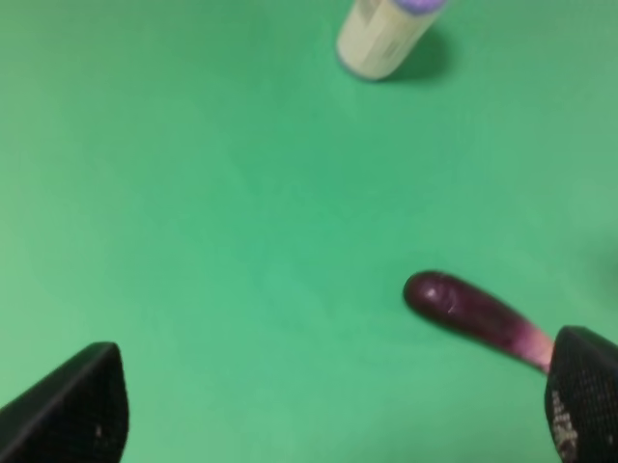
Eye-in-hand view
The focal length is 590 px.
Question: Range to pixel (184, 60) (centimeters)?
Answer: 50.9 cm from the camera.

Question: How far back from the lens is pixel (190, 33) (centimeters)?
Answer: 51.9 cm.

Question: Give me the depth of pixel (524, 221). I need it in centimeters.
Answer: 54.2 cm.

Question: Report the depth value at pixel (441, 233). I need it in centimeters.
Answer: Roughly 51.9 cm from the viewpoint.

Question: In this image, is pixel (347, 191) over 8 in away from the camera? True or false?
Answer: true

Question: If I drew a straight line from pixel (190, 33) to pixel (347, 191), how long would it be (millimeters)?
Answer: They're about 195 mm apart.

